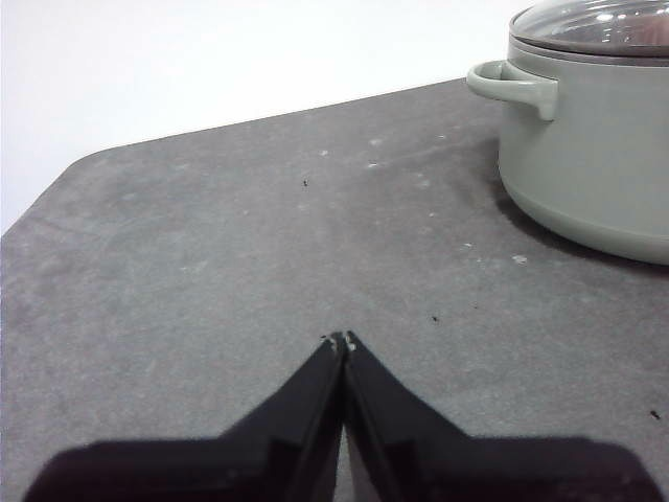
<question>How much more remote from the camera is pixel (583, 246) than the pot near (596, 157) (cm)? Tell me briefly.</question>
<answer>Measured from the camera, pixel (583, 246) sits behind the pot near (596, 157) by 6.3cm.</answer>
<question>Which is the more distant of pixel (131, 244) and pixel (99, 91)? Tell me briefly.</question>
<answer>Ranking pixel (131, 244) and pixel (99, 91) by depth, the farther comes out as pixel (99, 91).</answer>
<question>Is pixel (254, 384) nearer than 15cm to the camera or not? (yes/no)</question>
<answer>no</answer>
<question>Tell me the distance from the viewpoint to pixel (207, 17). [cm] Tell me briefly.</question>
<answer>The z-distance from the camera to pixel (207, 17) is 67.5cm.</answer>
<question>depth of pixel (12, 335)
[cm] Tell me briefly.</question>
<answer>Seen from the camera, pixel (12, 335) lies at a depth of 36.9cm.</answer>
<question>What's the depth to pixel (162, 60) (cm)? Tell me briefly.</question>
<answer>Pixel (162, 60) is at a depth of 69.3cm.</answer>
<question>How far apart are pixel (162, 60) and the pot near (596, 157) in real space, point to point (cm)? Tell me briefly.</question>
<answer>Measured in 3D, the distance from pixel (162, 60) to the pot near (596, 157) is 62.0cm.</answer>
